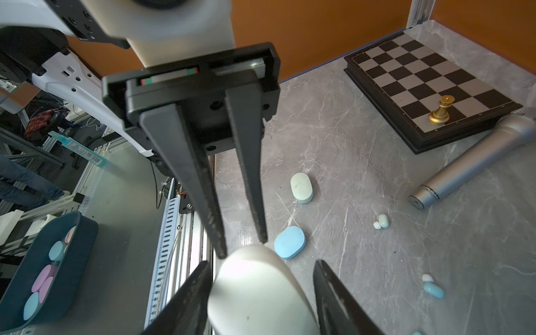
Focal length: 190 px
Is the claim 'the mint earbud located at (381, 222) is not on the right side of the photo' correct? no
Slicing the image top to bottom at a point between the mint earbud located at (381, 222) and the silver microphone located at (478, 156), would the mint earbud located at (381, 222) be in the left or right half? left
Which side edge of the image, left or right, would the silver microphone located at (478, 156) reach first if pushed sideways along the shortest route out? right
